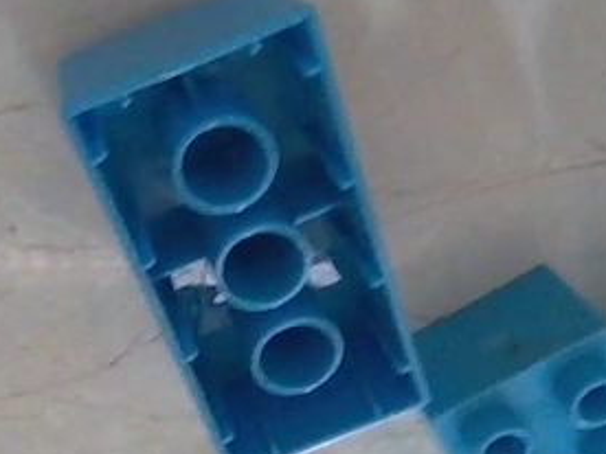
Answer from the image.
how far apart the upside-down blue brick @ [244, 253] and point [51, 165]
Answer in a sentence.
Answer:
The distance of the upside-down blue brick @ [244, 253] from point [51, 165] is about 3.1 cm.
Depth estimate for point [51, 165], please. Answer in a sentence.
Answer:
The picture puts point [51, 165] at a depth of 12.2 cm.
What's the z-distance of the upside-down blue brick @ [244, 253] from the camera? Answer in a sentence.
Answer:
Relative to the camera, the upside-down blue brick @ [244, 253] sits at a depth of 11.9 cm.
So how far is point [203, 297] from point [464, 86]? Answer in a sentence.
Answer:
The straight-line distance between point [203, 297] and point [464, 86] is 5.2 cm.
Which of these two is further from the camera: point [398, 191], point [203, 297]? Answer in a sentence.
Answer:
Of the pair point [398, 191] and point [203, 297], the one farther out is point [398, 191].
